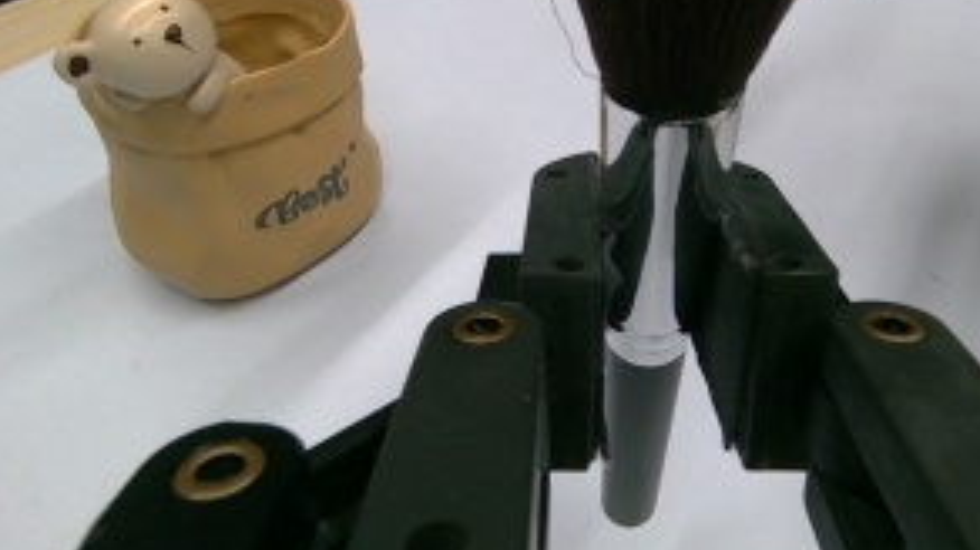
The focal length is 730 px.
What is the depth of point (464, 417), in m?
0.061
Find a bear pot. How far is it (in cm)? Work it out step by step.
Pixel: (233, 152)
Edges: (108, 161), (361, 63)
Size in the image = √((361 - 108)² + (161 - 63)²) = 271 px
Actual size ≈ 7.5 cm
Distance from the camera = focal length · actual size / size in the image = 730 · 7.5 / 271 = 20.2 cm
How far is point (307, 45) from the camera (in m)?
0.247
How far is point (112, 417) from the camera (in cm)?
20.1
